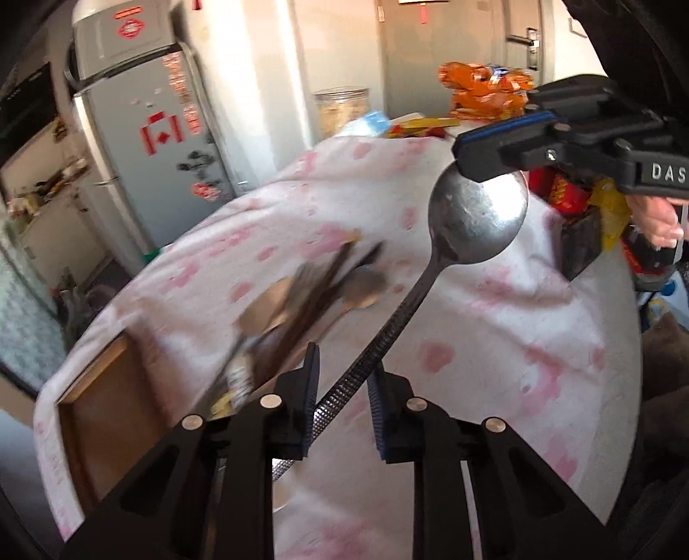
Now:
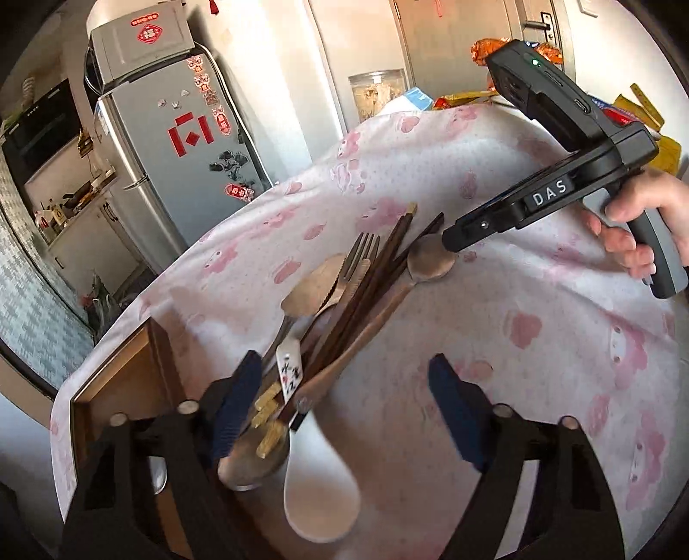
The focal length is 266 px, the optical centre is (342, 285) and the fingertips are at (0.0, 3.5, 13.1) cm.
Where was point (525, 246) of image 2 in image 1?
[451, 279]
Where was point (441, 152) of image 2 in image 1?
[386, 184]
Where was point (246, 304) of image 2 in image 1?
[205, 320]
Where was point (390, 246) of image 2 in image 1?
[328, 275]
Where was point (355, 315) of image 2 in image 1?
[294, 336]
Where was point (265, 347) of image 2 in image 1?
[221, 360]
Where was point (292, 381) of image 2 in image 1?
[242, 391]
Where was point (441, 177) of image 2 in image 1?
[384, 208]
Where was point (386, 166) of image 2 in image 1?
[335, 192]
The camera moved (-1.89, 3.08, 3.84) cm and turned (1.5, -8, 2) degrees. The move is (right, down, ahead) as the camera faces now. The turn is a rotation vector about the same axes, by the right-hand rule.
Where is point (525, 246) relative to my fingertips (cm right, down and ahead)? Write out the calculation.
In image 1: (451, 279)
Lens distortion: too large to triangulate
Depth ≈ 19.6 cm
Right of the camera ≈ 16.5 cm
Down from the camera ≈ -3.5 cm
Offset = (right, down, depth) - fingertips = (16.5, -3.5, 19.6) - (0.0, 3.5, 13.1) = (16.5, -7.0, 6.5) cm
Between the fingers? no
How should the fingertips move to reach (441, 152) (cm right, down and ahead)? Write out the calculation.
In image 1: (386, 184)
Lens distortion: too large to triangulate
Depth ≈ 23.8 cm
Right of the camera ≈ 10.3 cm
Down from the camera ≈ -13.8 cm
Offset = (right, down, depth) - fingertips = (10.3, -13.8, 23.8) - (0.0, 3.5, 13.1) = (10.3, -17.3, 10.7) cm
Between the fingers? no
